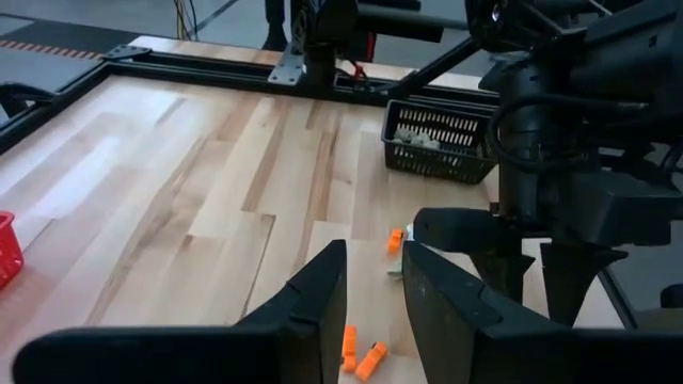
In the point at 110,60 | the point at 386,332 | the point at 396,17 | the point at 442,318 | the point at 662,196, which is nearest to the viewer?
the point at 442,318

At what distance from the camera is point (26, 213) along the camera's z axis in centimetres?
36.7

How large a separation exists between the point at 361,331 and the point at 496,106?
0.495 metres

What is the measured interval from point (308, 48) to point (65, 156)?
1.225 feet

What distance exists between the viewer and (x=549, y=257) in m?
0.278

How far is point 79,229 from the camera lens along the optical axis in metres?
0.358

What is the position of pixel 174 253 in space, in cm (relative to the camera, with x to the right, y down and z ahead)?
(-17.2, 5.9, 34.8)

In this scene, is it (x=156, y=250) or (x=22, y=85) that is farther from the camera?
(x=22, y=85)

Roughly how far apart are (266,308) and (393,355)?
26.3 cm

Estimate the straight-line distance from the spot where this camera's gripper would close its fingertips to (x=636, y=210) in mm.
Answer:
177

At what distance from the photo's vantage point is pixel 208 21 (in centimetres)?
302.7

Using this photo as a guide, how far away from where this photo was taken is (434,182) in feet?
1.524

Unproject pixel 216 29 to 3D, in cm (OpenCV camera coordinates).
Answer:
(-109.3, -141.1, 292.0)

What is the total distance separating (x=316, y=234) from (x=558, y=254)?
0.230 m

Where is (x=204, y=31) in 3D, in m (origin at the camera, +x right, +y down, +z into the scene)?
(-1.179, -1.377, 2.886)

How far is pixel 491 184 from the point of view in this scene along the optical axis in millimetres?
474

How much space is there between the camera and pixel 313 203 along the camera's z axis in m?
0.418

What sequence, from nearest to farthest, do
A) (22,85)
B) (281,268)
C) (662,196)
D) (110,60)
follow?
(662,196) → (281,268) → (22,85) → (110,60)

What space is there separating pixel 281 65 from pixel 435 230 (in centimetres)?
50.4

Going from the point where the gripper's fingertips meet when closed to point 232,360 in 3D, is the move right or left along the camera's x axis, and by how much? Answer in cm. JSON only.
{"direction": "left", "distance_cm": 2.2}

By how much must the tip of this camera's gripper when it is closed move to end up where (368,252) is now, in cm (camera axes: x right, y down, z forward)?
(1.6, 4.2, 26.3)

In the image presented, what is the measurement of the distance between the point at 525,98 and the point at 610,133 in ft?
1.607

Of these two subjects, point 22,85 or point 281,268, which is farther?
point 22,85

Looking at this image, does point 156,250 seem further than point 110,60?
No

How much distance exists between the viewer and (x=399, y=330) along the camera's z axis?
0.311 meters

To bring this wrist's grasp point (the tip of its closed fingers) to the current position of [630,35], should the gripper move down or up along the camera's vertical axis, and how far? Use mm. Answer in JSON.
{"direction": "up", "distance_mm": 109}

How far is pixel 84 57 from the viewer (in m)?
2.420
